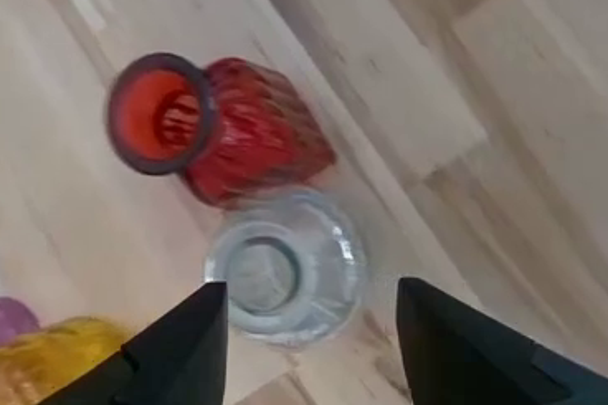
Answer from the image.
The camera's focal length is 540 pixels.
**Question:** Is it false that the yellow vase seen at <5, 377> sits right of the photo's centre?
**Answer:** yes

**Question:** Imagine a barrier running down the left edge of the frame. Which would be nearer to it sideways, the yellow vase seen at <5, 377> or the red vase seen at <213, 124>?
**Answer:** the yellow vase

